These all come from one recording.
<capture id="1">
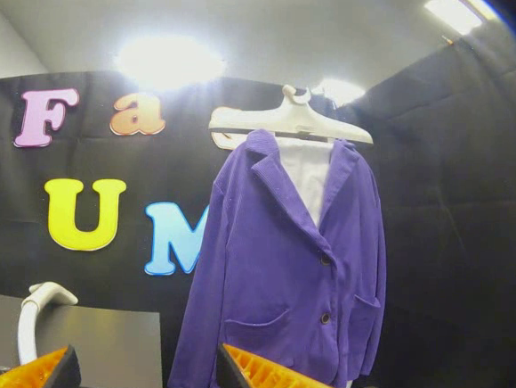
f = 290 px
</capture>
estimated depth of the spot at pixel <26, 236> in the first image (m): 0.803
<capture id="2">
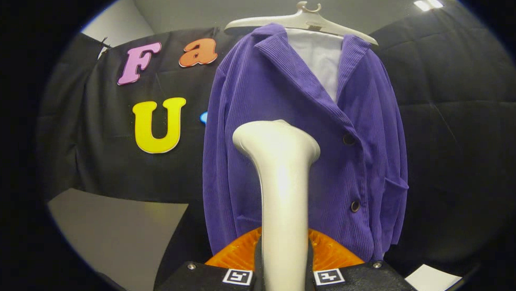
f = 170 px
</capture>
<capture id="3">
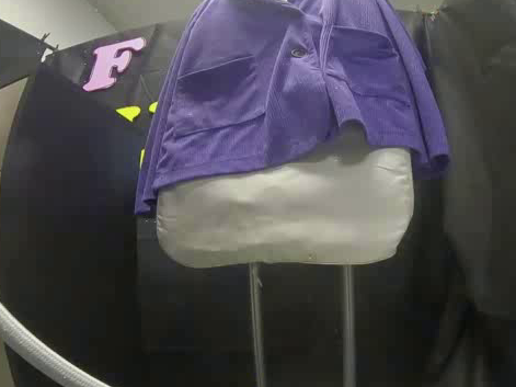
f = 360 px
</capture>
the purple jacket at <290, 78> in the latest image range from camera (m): 0.490
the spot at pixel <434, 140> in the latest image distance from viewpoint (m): 0.432
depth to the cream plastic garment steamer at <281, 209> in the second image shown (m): 0.107
